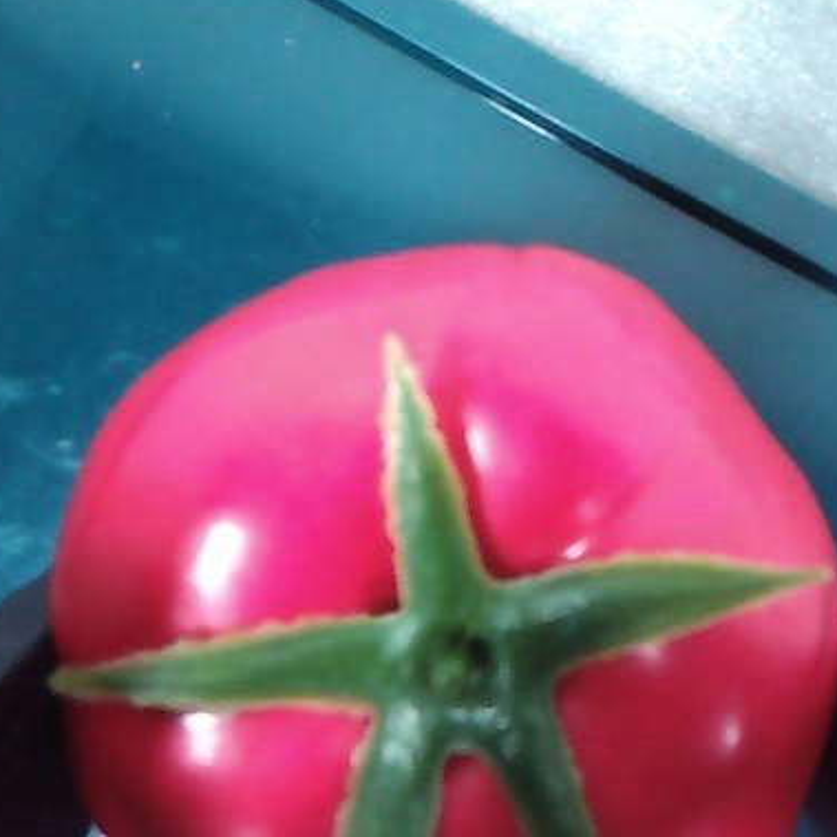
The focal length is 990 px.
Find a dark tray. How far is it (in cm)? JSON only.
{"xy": [124, 98], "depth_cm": 16.0}
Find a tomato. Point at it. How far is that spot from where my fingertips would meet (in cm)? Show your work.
Where the fingertips would meet: at (451, 543), depth ≈ 12.3 cm
Tomato: at (562, 449), depth ≈ 8.6 cm
Ahead = object depth − fingertip depth = 8.6 − 12.3 = -3.7 cm
Right of the fingertips ≈ 0.9 cm
Down from the fingertips ≈ -1.7 cm
Total distance = √(ahead² + right² + down²) = √((-3.7)² + 0.9² + (-1.7)²) = 4.2 cm
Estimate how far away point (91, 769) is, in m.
0.09
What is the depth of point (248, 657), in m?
0.08
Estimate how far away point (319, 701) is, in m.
0.08
